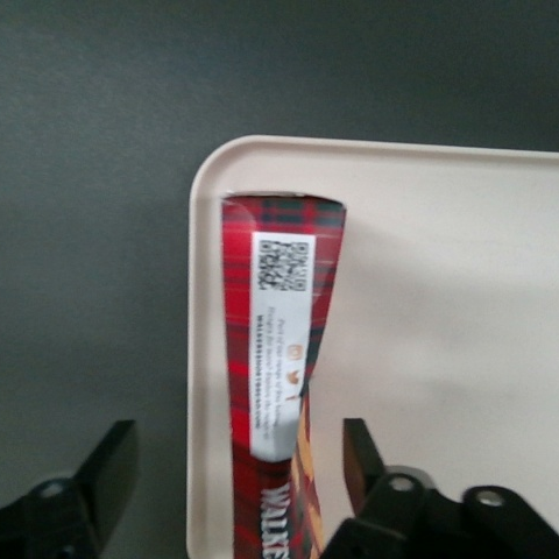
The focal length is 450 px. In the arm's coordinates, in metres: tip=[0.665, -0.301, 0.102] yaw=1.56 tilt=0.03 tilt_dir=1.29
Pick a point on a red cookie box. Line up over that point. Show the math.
Red cookie box: pixel (280, 384)
Where the gripper would land: (236, 430)
Error right in the picture ≈ 0.016 m
Error up in the picture ≈ 0.024 m
Picture right, in the arm's axes = (cos(yaw), sin(yaw)) = (cos(1.56), sin(1.56)) = (0.011, 1.000)
Picture up, in the arm's axes = (-sin(yaw), cos(yaw)) = (-1.000, 0.011)
Move = error right × picture right + error up × picture up = 0.016 × (0.011, 1.000) + 0.024 × (-1.000, 0.011) = (-0.024, 0.016) m
Target = tip + move = (0.665, -0.301) + (-0.024, 0.016) = (0.641, -0.285) m
Length of the move = √((-0.024)² + 0.016²) = 0.029 m
Lined up before the move (within 0.02 m)? 0.029 ≥ 0.02, so no
